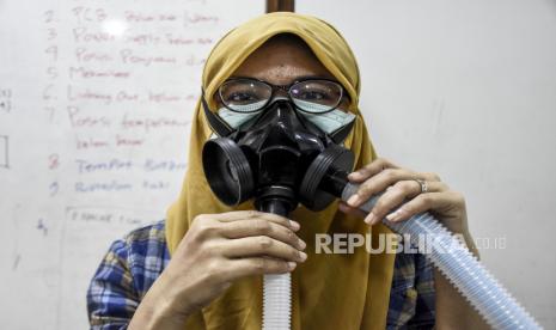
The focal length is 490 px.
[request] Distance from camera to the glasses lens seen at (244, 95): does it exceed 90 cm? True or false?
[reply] false
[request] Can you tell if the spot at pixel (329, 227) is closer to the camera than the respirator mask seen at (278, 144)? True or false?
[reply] false
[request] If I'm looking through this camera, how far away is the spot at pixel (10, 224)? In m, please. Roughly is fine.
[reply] 0.78 m
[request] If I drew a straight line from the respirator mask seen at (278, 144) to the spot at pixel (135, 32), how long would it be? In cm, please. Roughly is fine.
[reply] 39 cm
